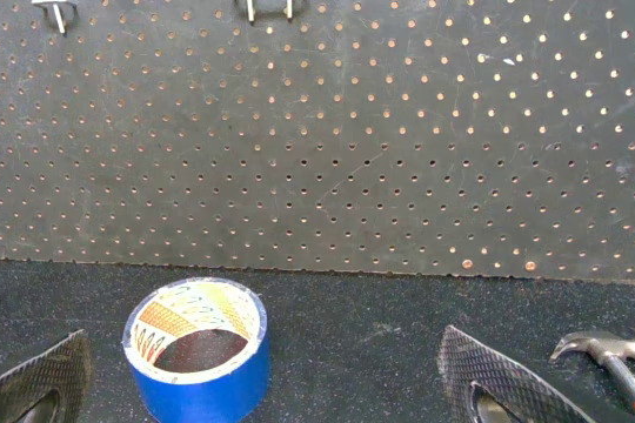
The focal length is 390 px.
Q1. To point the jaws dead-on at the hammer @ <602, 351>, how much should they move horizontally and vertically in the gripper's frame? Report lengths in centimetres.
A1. Right: 22.2 cm, down: 12.7 cm.

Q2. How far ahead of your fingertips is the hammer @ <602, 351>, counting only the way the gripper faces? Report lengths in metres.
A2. 0.112 m.

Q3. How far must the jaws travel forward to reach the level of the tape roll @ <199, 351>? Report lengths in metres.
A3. 0.132 m.

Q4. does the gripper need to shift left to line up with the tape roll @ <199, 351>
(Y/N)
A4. Y.

